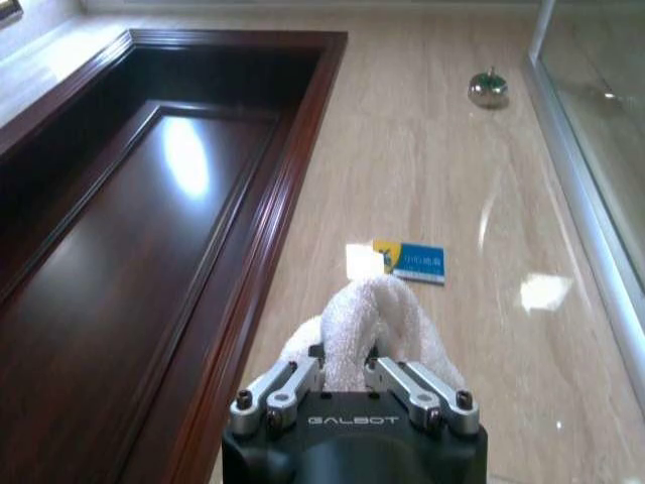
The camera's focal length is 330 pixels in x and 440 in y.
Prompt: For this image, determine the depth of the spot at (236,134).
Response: 101.0 centimeters

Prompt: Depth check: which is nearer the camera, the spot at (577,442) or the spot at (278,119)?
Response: The spot at (577,442)

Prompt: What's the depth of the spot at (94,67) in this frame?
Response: 104.9 centimeters

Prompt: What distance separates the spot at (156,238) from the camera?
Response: 76.4 centimeters

